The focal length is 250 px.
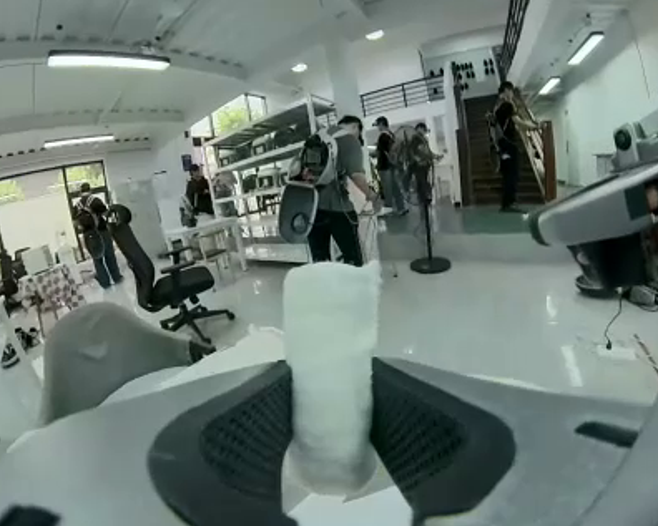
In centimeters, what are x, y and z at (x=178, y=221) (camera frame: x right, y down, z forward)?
(-333.1, -87.6, 500.3)

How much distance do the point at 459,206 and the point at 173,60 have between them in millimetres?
4736

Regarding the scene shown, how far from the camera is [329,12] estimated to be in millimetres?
1976

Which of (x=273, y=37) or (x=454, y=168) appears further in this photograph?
(x=454, y=168)

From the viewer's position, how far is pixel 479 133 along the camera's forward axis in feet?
17.206

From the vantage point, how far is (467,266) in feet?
7.945

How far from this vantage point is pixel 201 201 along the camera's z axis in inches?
145.32

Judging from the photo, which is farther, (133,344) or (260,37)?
(260,37)

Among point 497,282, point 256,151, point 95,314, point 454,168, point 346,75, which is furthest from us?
point 454,168

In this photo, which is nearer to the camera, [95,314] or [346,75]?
[95,314]

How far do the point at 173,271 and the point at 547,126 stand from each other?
197.85 inches

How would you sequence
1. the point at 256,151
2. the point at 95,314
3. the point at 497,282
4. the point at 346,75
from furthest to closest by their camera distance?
the point at 256,151, the point at 346,75, the point at 497,282, the point at 95,314

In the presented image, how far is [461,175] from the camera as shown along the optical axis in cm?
380.9

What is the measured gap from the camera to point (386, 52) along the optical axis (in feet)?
21.236

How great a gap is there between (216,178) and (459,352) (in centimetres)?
362.6

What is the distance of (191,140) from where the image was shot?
5013mm

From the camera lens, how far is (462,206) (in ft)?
13.057

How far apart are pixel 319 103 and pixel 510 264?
256.7cm

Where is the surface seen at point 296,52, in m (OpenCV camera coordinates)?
(-0.395, -2.627, 2.500)

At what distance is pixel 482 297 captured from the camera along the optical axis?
1.841m

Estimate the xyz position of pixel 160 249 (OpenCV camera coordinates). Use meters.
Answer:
(-3.699, -0.234, 4.892)

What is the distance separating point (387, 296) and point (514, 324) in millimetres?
1005

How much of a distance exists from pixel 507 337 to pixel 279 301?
72.09 inches
